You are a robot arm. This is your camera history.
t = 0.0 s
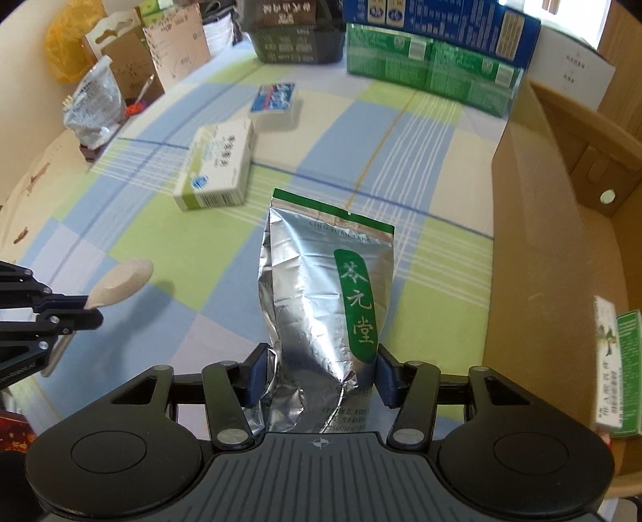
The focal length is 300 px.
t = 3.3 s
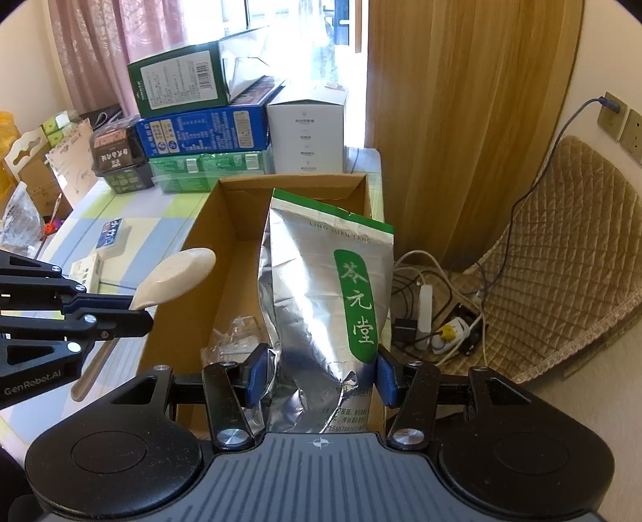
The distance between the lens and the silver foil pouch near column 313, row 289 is 4.8 in.
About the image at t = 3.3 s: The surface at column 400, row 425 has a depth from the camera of 2.4 in.
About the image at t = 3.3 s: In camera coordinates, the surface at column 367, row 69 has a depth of 20.5 in.
